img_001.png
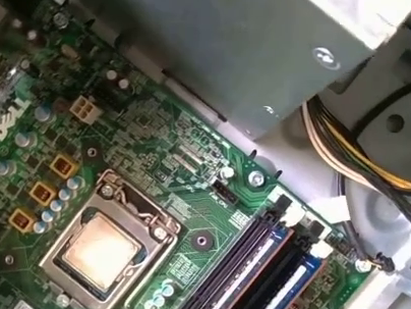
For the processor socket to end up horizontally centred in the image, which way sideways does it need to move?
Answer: right
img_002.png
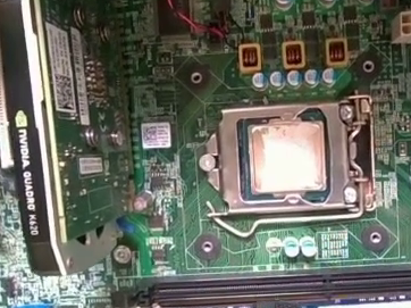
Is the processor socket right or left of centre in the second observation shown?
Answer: right
